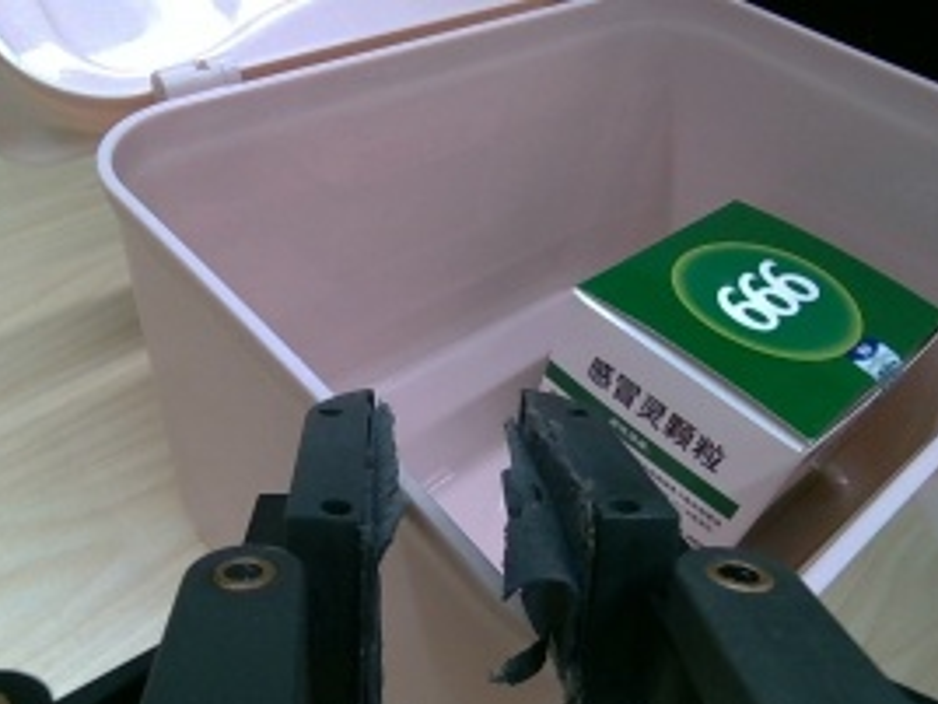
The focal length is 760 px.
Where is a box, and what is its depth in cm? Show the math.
Position in the image: (743, 334)
Endpoints: (639, 254), (831, 443)
Span in the image = √((831 - 639)² + (443 - 254)²) = 269 px
True span ≈ 7.8 cm
Depth = focal length × true span / span in the image = 760 × 7.8 / 269 = 22.0 cm
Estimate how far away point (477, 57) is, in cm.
22.2
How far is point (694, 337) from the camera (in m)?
0.208
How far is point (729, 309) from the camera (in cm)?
21.6
